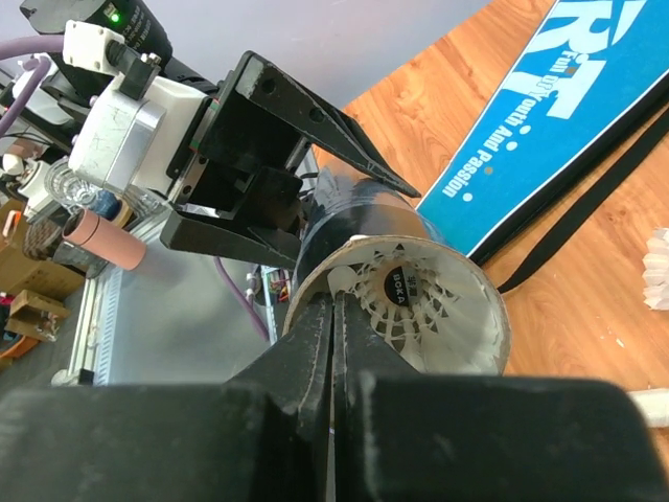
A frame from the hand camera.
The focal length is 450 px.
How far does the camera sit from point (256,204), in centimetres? 29.4 cm.
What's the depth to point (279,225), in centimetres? 32.3 cm.
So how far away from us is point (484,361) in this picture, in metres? 0.144 m.
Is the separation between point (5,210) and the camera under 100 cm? No.
